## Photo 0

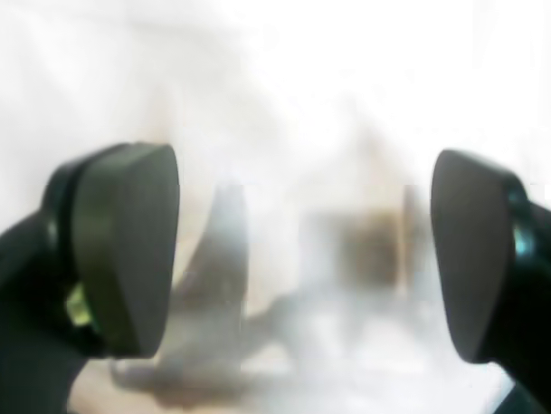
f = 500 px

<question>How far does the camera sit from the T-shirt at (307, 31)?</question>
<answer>17.9 centimeters</answer>
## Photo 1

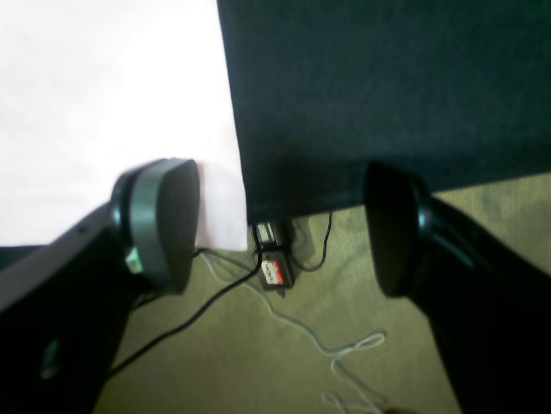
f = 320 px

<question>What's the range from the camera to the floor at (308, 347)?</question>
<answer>109.8 centimeters</answer>
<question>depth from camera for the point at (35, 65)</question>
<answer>12.4 centimeters</answer>
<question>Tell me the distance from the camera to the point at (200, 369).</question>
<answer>126.0 centimeters</answer>
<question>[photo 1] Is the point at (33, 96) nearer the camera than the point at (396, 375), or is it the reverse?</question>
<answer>The point at (33, 96)</answer>
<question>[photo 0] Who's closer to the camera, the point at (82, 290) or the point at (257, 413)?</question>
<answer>The point at (82, 290)</answer>
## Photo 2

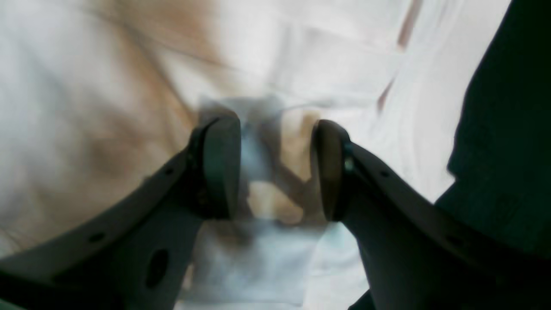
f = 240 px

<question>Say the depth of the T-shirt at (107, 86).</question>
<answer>10.6 centimeters</answer>
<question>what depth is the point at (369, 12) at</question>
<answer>10.3 centimeters</answer>
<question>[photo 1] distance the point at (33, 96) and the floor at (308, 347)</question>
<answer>112.9 centimeters</answer>
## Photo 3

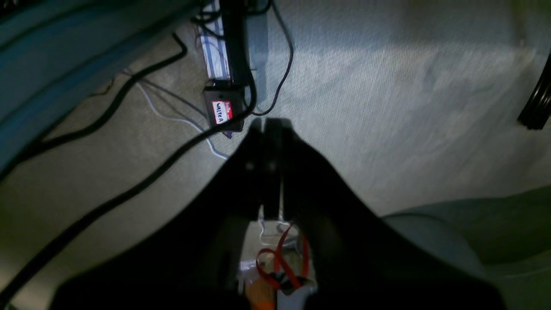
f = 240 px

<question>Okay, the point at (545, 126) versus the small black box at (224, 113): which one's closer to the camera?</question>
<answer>The small black box at (224, 113)</answer>
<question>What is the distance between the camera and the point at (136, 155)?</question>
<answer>86.0 centimeters</answer>
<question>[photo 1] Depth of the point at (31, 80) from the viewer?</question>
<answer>12.7 centimeters</answer>
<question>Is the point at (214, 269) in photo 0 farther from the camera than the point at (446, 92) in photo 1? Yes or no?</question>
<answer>Yes</answer>
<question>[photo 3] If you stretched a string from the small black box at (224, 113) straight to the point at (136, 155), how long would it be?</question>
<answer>44.7 centimeters</answer>
